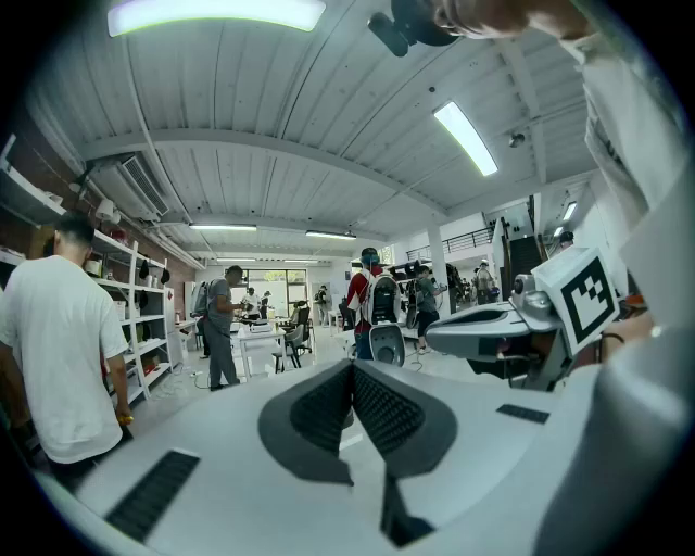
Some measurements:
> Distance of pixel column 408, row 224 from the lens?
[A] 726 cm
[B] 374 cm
B
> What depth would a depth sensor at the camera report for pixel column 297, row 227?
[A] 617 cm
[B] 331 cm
B
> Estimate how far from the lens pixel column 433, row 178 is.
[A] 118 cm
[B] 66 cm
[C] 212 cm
C
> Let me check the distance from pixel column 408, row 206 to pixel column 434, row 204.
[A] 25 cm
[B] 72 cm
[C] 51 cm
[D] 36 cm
C
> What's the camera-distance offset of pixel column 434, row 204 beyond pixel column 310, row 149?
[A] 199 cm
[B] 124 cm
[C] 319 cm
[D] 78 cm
B
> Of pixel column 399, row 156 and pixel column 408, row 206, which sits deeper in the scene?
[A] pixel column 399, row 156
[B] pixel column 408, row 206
B
